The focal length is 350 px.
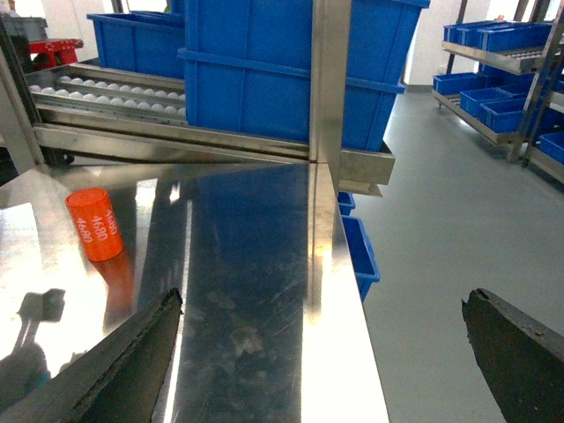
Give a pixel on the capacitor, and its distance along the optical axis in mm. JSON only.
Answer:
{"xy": [95, 225], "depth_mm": 421}

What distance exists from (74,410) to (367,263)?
3.702 feet

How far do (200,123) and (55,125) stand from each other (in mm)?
298

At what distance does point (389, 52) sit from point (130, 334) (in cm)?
75.5

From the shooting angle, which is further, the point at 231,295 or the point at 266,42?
the point at 266,42

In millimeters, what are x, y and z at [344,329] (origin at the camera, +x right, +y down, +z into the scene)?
(56, 110, 353)

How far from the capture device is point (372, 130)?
2.581ft

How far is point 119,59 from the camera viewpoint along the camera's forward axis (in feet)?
3.797

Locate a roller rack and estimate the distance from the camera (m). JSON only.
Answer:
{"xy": [133, 88], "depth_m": 1.103}

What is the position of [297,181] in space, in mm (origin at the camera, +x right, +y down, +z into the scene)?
(17, -72, 673)

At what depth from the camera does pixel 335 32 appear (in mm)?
610

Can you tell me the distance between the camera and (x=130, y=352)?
3.07 inches

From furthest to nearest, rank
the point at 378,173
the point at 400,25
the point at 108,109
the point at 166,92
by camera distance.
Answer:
the point at 166,92
the point at 108,109
the point at 378,173
the point at 400,25

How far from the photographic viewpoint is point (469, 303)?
0.096 meters

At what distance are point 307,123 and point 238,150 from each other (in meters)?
0.164

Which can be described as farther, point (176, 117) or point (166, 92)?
point (166, 92)

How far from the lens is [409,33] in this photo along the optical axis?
2.226ft

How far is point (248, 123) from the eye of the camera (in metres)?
0.797

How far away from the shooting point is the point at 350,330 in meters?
0.350
